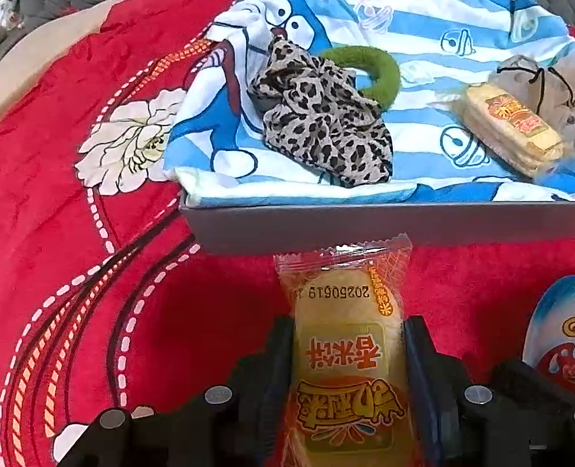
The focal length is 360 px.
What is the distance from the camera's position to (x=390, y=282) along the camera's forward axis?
4.79 inches

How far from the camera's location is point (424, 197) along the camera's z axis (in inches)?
6.02

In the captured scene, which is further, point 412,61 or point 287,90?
point 412,61

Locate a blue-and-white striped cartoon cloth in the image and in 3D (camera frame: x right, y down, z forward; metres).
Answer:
(417, 22), at (0.111, -0.194, 0.276)

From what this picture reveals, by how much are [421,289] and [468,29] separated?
10.57 inches

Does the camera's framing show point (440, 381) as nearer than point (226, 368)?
Yes

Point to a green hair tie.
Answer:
(376, 69)

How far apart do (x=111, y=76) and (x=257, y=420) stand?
0.968ft

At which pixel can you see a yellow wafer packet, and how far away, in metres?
(515, 122), 0.185 metres

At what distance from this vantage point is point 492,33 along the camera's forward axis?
10.66 inches

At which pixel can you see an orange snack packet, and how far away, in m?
(350, 388), 0.100 m

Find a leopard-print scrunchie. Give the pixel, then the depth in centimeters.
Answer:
(326,117), 18.1 centimeters

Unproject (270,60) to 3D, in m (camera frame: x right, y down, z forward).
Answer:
(-0.012, -0.096, 0.188)

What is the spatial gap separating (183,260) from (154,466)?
114 mm

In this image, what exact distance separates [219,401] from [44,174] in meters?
0.204

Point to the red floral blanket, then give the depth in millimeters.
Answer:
[63, 299], 151 millimeters

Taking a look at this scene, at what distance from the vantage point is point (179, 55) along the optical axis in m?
0.269

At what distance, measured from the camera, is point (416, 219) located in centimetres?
15.6

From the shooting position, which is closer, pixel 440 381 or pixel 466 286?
pixel 440 381

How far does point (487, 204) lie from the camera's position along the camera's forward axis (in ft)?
0.480

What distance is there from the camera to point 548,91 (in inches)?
7.38

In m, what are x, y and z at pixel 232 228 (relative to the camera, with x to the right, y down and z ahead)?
(-0.025, -0.002, 0.163)

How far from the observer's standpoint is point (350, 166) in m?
0.171
